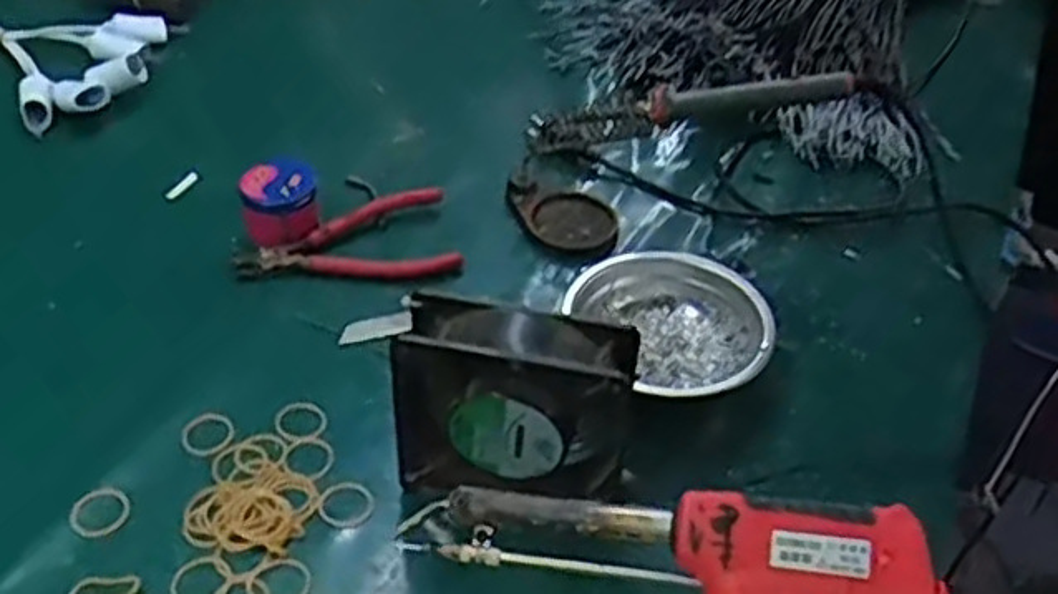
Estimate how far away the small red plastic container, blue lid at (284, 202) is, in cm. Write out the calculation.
Edge pixels: (278, 158), (278, 246)
Real span parallel to the image plane ≈ 6.2 cm
Span in pixels = 246 - 158 = 88 px
Focal length ≈ 1030 px
Depth = focal length × real span / span in pixels = 1030 × 6.2 / 88 = 72.6 cm
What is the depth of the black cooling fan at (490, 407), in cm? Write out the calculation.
Edge pixels: (339, 345), (639, 345)
Real span parallel to the image plane ≈ 16.1 cm
Span in pixels = 639 - 339 = 300 px
Depth = focal length × real span / span in pixels = 1030 × 16.1 / 300 = 55.3 cm
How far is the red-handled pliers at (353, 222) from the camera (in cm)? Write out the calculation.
Edge pixels: (233, 265), (463, 256)
Real span parallel to the image plane ≈ 16.0 cm
Span in pixels = √((463 - 233)² + (265 - 256)²) = 230 px
Depth = focal length × real span / span in pixels = 1030 × 16.0 / 230 = 71.7 cm
